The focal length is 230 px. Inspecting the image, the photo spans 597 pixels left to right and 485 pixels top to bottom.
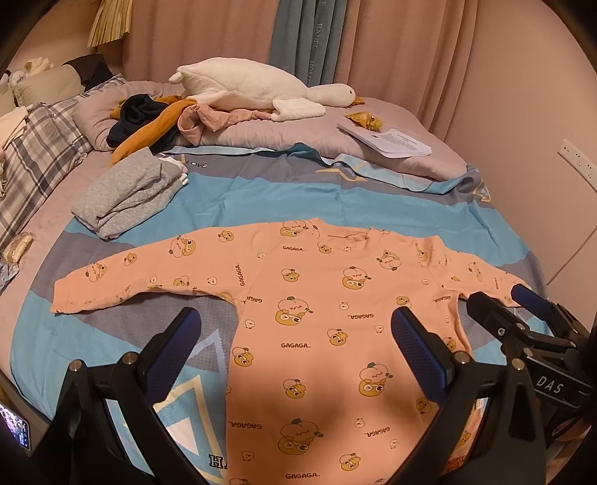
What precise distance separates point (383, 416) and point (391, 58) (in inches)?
62.47

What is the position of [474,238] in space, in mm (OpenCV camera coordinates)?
(451, -14, 465)

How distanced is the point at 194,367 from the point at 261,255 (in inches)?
7.52

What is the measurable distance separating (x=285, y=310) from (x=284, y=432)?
6.18 inches

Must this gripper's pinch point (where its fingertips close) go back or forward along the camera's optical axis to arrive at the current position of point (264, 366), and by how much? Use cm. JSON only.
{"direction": "forward", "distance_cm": 10.1}

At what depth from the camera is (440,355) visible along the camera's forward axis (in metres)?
0.07

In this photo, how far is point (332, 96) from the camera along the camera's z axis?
87.5 cm

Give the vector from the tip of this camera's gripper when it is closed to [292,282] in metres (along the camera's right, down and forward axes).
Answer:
(-0.009, 0.020, 0.191)

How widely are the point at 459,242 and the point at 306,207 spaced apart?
37.0cm

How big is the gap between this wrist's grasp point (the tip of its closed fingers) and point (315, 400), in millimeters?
161

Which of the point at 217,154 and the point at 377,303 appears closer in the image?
the point at 377,303

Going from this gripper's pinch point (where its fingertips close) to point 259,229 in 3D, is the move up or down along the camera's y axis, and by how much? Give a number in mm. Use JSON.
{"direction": "up", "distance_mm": 60}

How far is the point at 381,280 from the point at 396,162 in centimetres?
44.1

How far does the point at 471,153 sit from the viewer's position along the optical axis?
112.0 centimetres

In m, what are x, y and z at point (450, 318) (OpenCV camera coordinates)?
(0.245, 0.120, 0.300)

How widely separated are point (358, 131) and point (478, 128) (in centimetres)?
106.9

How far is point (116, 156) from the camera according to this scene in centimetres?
41.5

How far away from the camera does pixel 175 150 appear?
57.5 centimetres

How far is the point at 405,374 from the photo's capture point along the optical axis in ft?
0.78

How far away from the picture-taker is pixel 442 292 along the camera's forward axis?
331mm

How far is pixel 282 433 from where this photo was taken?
18.1 cm

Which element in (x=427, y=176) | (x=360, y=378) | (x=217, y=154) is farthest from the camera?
(x=427, y=176)

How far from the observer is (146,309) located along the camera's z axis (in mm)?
252

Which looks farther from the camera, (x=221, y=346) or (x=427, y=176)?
(x=427, y=176)

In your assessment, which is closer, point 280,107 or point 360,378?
point 360,378

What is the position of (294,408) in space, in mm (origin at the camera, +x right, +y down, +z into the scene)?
(-5, 178, 201)

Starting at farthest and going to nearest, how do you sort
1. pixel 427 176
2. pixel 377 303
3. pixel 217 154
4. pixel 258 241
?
pixel 427 176, pixel 217 154, pixel 258 241, pixel 377 303
